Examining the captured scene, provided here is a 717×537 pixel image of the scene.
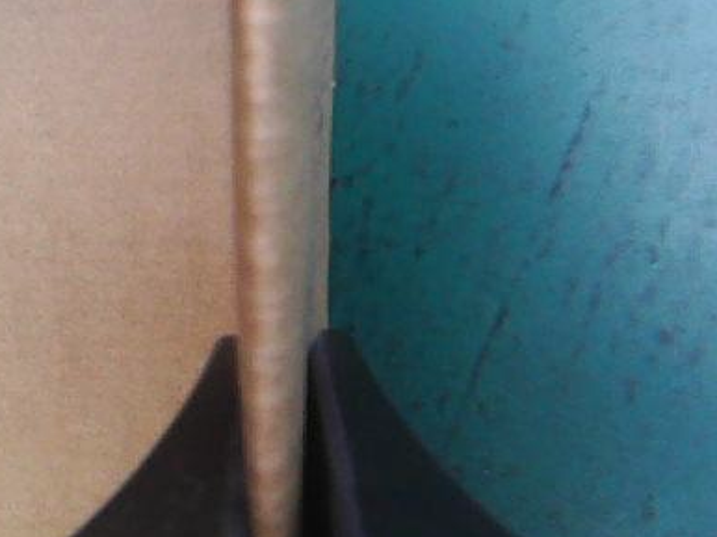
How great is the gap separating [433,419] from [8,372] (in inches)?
4.28

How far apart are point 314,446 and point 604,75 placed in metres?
0.166

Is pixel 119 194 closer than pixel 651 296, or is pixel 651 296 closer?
pixel 119 194

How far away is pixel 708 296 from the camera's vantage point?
0.225m

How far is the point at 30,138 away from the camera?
0.562 ft

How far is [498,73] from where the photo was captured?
24.3cm

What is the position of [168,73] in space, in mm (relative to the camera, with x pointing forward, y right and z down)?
(166, -35, -36)

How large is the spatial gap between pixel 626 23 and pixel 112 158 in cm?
13.6

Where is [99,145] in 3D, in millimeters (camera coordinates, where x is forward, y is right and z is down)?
(171, -50, -23)

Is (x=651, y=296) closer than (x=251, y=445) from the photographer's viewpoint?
No

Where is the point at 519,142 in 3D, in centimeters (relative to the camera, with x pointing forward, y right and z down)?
(24.1, 4.1, -3.3)

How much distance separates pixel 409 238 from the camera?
9.82 inches

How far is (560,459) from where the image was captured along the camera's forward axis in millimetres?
235

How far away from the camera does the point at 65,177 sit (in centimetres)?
17.3

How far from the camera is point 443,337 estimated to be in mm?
245

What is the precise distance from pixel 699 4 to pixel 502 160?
0.060 m

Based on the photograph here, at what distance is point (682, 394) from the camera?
22.6cm

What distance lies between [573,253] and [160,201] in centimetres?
11.0

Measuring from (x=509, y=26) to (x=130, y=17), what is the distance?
11.5 cm

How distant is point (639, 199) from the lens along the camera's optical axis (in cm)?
23.0

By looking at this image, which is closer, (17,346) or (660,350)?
(17,346)

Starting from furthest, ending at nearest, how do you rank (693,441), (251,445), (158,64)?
(693,441)
(158,64)
(251,445)

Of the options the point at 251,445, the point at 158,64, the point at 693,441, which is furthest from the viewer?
the point at 693,441
